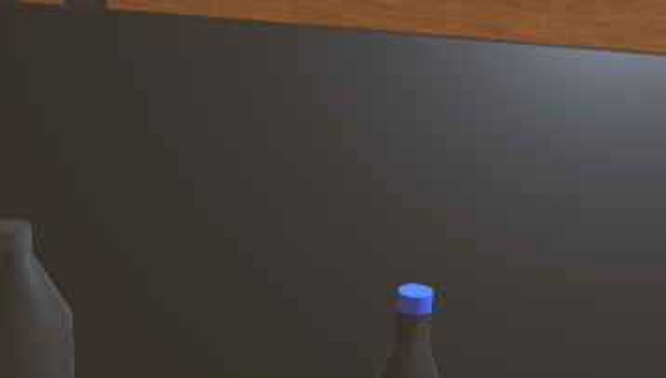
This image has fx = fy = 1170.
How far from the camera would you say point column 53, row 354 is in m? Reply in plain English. Roughly 0.91 m from the viewpoint.
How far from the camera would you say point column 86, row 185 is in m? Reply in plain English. Roughly 1.34 m from the viewpoint.
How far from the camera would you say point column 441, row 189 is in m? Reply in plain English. Roughly 1.25 m from the viewpoint.
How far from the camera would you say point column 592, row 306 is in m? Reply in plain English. Roughly 1.24 m from the viewpoint.
